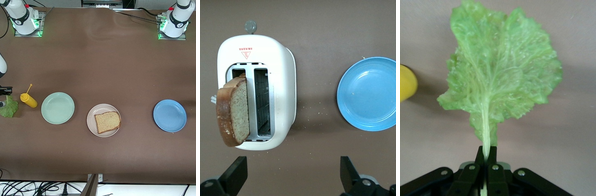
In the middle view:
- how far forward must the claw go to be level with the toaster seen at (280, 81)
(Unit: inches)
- 5.2 in
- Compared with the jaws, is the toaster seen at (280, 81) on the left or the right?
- left
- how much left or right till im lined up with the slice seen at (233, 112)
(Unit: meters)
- 0.096 m to the left
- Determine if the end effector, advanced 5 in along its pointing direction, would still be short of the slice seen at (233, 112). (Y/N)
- N
